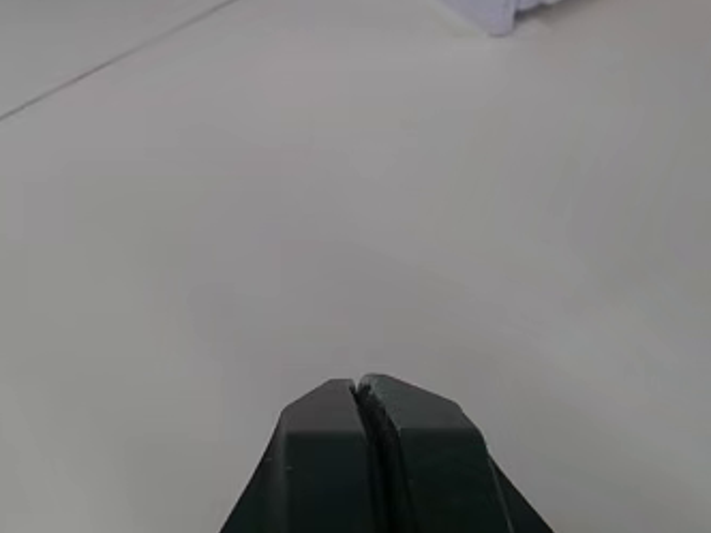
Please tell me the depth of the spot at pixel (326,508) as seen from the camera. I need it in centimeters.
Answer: 6.6
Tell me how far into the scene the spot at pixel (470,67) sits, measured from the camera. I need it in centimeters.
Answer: 30.7
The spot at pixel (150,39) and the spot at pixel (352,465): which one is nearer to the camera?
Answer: spot at pixel (352,465)
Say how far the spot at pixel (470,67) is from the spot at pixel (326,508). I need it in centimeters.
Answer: 26.0
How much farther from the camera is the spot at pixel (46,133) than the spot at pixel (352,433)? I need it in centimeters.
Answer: 21.8
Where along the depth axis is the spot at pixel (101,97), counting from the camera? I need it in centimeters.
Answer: 30.4
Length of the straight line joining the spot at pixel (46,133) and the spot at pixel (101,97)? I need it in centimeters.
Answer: 2.5
